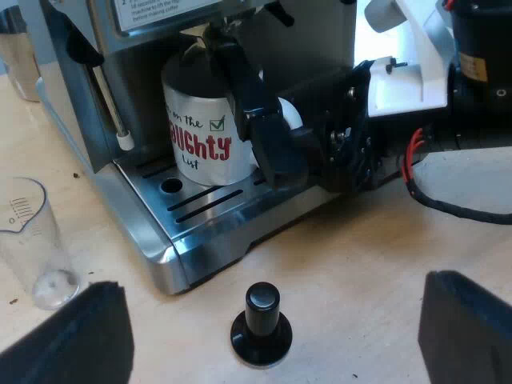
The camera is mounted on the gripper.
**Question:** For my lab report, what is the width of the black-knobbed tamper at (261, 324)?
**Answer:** My estimate is 4.6 centimetres.

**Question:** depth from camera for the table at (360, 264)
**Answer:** The depth is 44.6 centimetres.

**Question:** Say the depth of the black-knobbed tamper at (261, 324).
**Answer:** Close to 35.5 centimetres.

